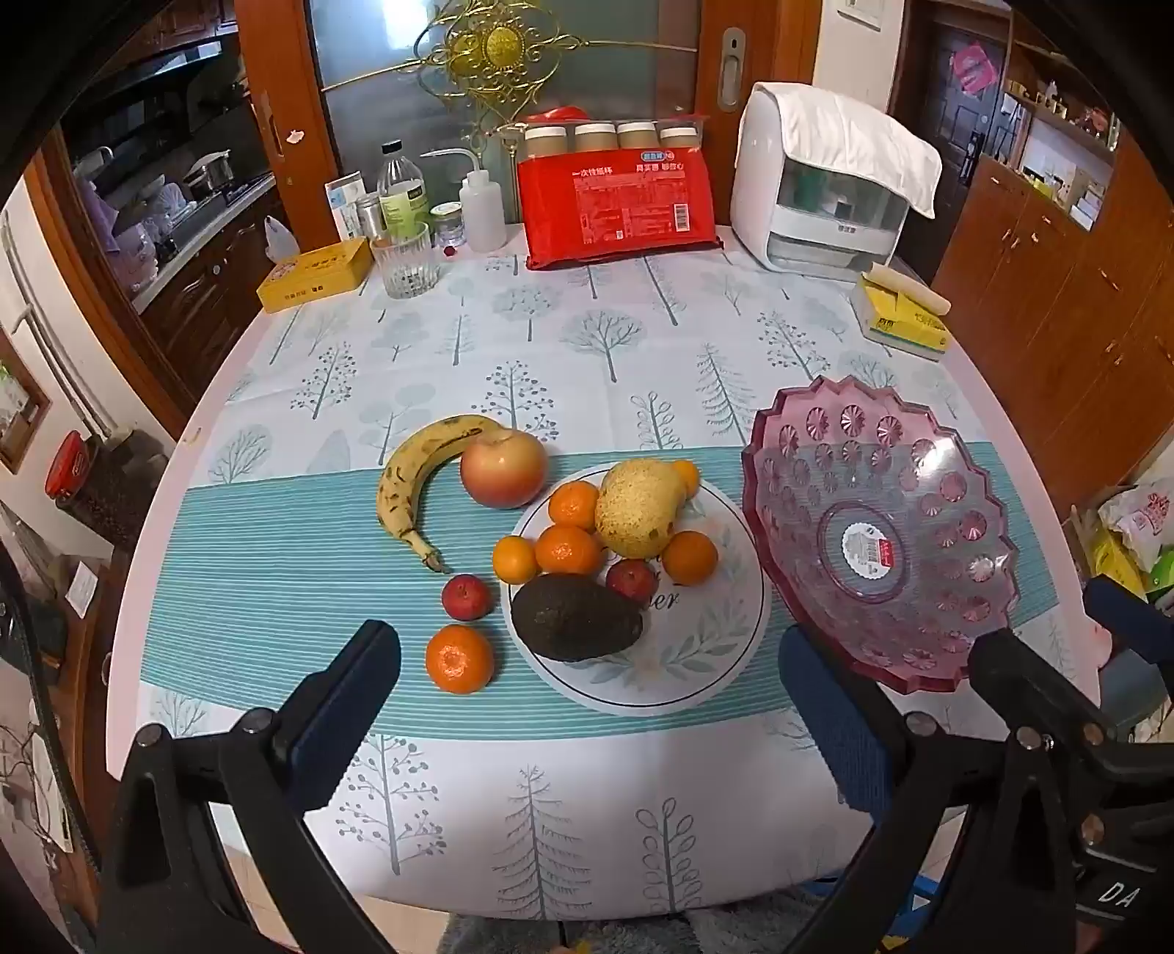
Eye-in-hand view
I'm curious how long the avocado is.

3.2in

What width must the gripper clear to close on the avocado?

2.1in

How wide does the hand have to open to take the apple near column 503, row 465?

2.5in

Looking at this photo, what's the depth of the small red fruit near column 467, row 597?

11.5in

